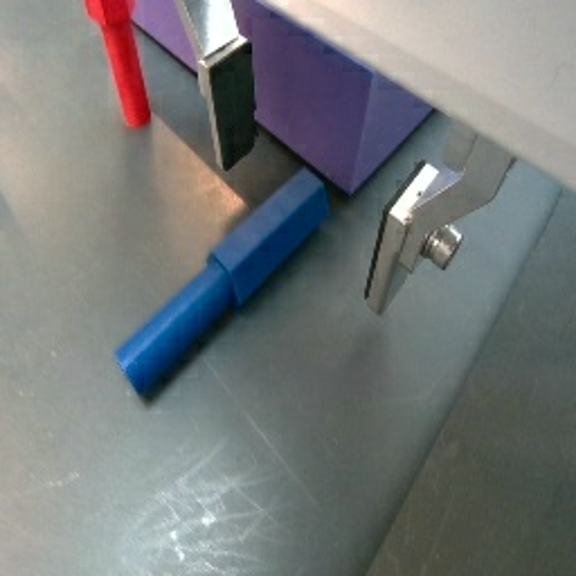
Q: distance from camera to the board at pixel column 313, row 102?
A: Roughly 16.3 cm
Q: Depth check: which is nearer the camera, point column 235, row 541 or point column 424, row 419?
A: Point column 235, row 541
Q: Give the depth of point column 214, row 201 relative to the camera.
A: Roughly 17.8 cm
